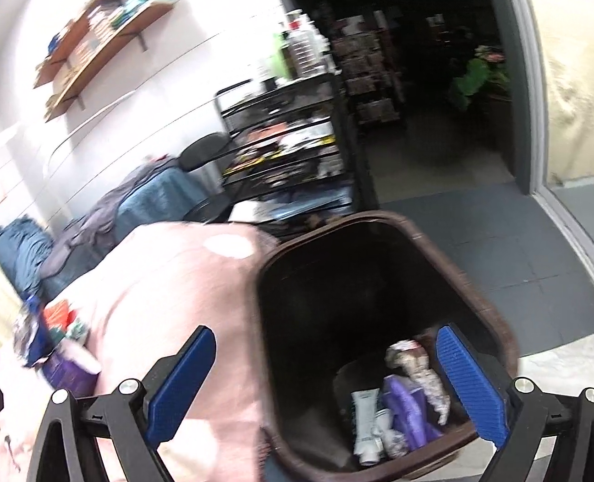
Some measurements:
**Question:** How far does the spot at [501, 189] lie from the point of view of this shot? A rough figure will do. Spell it out.
**Answer:** One thousand two hundred eighty-four millimetres

**Question:** Looking at this photo, what's the depth of the spot at [272, 403]? A rough figure will do. Spell it out.
**Answer:** Two hundred two millimetres

**Question:** Is the spot at [464, 370] nearer the camera than the spot at [409, 102], or is it the reverse?
**Answer:** The spot at [464, 370]

**Question:** Say which is more distant from the camera: the spot at [431, 26] or the spot at [150, 236].
**Answer:** The spot at [431, 26]

**Question:** Depth estimate for the spot at [305, 240], please. A rough figure will do. Spell it out.
**Answer:** Three hundred seventy-one millimetres

